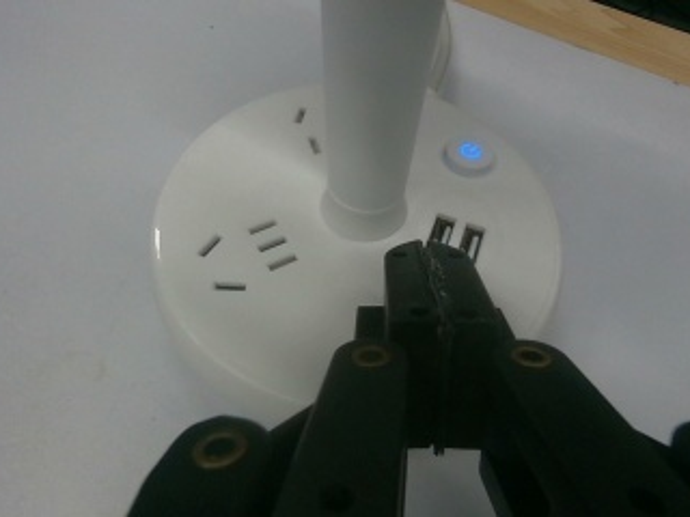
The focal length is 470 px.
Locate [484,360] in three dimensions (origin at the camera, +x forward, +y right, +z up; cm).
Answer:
(7.5, 2.3, -1.7)

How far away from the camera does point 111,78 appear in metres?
0.21

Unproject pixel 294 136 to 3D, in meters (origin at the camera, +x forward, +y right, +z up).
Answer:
(0.147, -0.016, 0.038)

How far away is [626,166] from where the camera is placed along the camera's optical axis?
19.1cm

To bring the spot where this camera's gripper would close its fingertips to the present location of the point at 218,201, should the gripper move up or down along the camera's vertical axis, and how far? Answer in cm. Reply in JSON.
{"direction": "up", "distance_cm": 2.2}

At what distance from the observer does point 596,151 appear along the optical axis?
196 mm

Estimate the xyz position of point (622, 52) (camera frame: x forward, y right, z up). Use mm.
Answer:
(272, 169, 125)

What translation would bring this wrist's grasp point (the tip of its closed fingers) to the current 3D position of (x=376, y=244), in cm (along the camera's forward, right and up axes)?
(1.5, -0.8, 1.0)

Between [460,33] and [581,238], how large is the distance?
0.13 m

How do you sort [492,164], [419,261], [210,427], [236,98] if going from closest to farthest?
[210,427]
[419,261]
[492,164]
[236,98]

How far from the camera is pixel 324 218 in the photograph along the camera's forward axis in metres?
0.13

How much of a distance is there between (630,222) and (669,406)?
0.07m

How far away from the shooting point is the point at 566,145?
0.645ft

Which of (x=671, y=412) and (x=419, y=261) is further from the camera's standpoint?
(x=671, y=412)

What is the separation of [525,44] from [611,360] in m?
0.17

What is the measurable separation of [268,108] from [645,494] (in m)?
0.14

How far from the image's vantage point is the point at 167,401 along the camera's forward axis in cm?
13.2

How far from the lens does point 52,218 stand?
16.5 centimetres

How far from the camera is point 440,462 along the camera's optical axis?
0.386ft

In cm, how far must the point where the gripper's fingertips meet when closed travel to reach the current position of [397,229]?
2.3

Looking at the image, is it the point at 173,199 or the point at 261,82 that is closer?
the point at 173,199

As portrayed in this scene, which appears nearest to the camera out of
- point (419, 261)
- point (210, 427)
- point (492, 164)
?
point (210, 427)

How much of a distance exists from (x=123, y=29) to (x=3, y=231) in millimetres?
119

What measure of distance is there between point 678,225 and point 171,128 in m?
0.20

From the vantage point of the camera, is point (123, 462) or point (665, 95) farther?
point (665, 95)

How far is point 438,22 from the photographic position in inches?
3.11

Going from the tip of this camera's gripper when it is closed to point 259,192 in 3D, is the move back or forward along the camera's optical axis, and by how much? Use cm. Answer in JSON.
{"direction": "forward", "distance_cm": 2.4}
